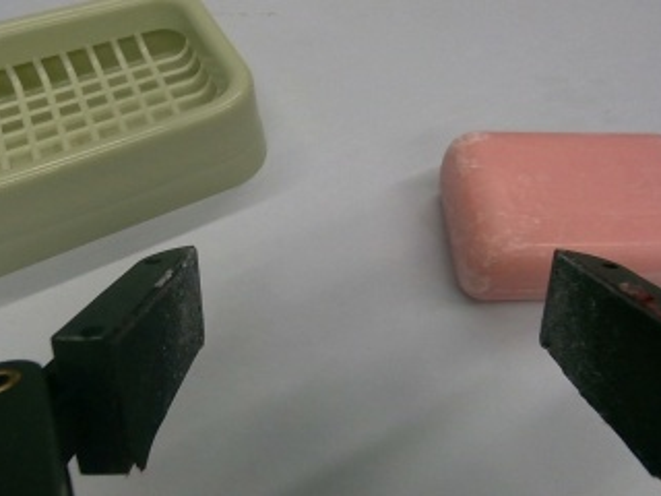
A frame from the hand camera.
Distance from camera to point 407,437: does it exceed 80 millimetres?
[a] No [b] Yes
b
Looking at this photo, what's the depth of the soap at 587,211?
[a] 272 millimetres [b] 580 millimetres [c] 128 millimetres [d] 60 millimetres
c
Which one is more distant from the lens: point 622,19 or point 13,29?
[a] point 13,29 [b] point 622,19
b
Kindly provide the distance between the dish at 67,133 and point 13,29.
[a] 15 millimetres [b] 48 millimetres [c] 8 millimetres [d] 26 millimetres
b
